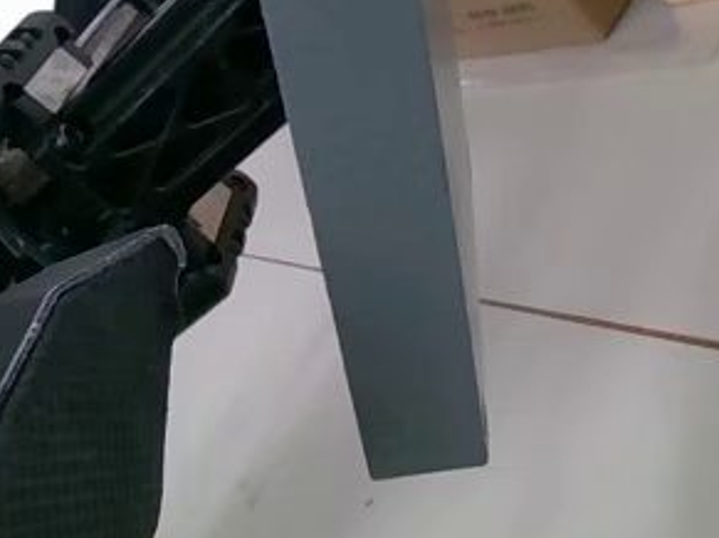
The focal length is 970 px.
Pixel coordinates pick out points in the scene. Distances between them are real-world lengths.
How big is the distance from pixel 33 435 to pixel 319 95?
1.54 inches

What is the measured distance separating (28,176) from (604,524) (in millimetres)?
210

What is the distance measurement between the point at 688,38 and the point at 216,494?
29.1cm

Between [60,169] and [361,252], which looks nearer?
[361,252]

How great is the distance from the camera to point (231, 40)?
0.152 metres

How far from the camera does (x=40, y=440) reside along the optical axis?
0.075 meters

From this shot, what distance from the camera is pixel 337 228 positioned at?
9.9 centimetres

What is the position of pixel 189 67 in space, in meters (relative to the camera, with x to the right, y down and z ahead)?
(-0.027, -0.032, 0.155)

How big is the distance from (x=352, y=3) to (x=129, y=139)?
0.274 feet

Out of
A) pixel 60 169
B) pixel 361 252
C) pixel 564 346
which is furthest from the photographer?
pixel 564 346

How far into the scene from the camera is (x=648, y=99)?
42.3cm

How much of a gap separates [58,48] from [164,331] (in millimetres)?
87

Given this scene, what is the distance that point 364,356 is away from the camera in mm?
108

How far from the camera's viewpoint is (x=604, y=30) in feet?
1.549

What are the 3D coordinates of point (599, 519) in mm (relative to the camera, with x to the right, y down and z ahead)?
(73, 76, 302)

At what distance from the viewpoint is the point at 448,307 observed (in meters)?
0.105

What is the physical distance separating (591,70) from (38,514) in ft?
1.403

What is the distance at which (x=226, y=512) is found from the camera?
0.407 metres

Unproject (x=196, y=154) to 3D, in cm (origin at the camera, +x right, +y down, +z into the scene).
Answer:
(-2.8, -2.0, 16.5)

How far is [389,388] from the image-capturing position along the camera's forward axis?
110 millimetres

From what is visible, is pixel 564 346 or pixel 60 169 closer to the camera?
pixel 60 169

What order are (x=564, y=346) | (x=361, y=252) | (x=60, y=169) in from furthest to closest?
(x=564, y=346) → (x=60, y=169) → (x=361, y=252)
